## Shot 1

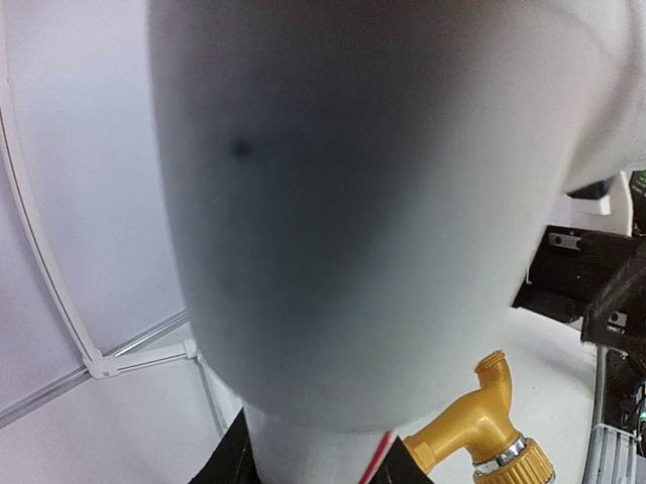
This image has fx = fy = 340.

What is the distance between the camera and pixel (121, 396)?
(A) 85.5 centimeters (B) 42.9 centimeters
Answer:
(B)
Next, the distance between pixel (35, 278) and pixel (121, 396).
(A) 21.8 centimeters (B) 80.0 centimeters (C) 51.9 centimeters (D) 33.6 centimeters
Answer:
(A)
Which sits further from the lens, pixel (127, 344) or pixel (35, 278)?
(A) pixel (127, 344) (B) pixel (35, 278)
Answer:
(A)
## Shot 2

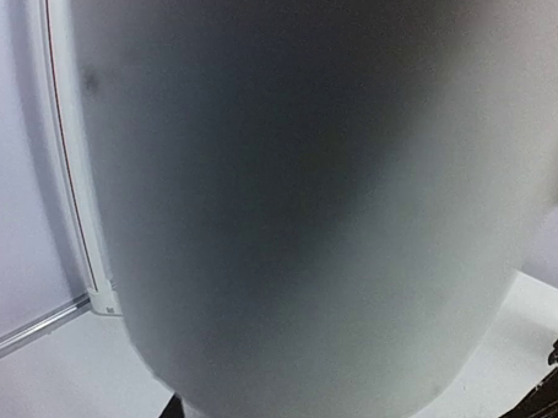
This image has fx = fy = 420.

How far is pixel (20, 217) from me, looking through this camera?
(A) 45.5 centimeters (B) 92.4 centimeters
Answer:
(A)
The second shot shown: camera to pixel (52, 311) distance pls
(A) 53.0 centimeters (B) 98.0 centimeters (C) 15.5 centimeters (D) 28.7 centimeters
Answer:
(A)
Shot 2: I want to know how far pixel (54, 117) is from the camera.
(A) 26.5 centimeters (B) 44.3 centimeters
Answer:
(B)
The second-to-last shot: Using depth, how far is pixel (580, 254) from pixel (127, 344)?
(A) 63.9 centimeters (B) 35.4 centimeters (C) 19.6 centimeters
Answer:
(A)
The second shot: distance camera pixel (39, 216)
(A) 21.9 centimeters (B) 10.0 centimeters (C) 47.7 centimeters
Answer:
(C)
